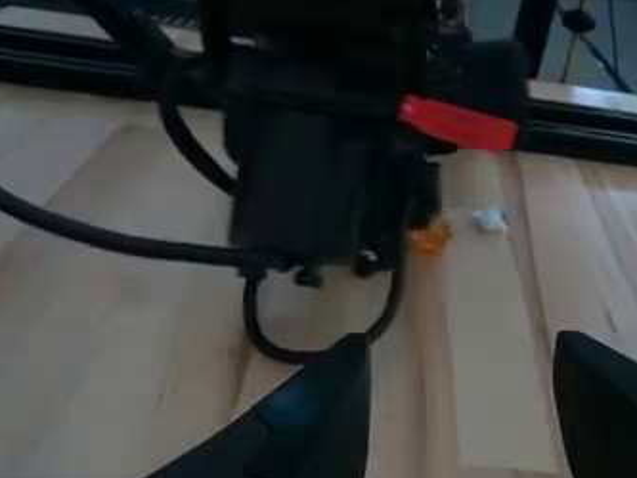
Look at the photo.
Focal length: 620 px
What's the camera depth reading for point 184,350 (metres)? Approx. 0.29 meters.
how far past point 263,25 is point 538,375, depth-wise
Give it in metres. Approx. 0.05 meters.
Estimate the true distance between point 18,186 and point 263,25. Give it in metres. Approx. 0.23 meters.
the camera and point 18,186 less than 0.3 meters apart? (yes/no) No.
